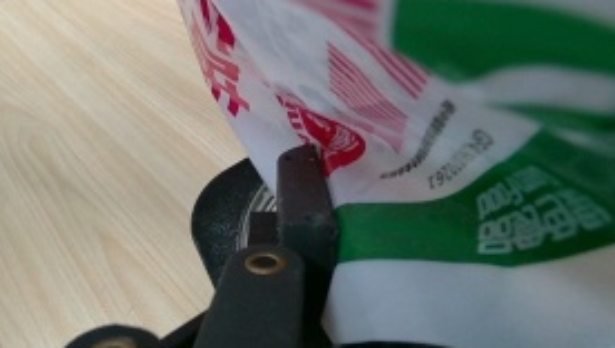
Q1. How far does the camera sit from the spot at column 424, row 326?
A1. 2.6in

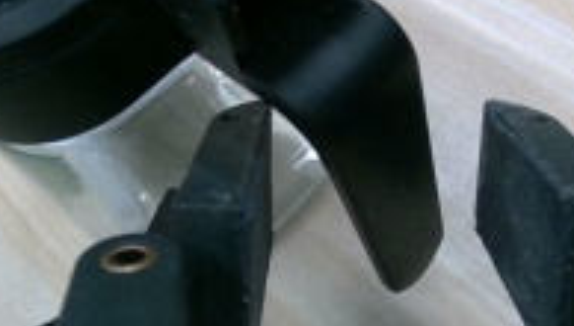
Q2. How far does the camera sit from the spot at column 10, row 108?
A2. 3.3in

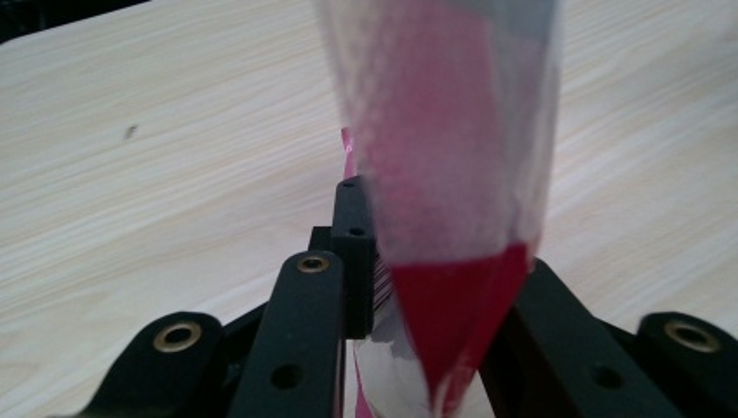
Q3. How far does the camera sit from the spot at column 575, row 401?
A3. 1.8in

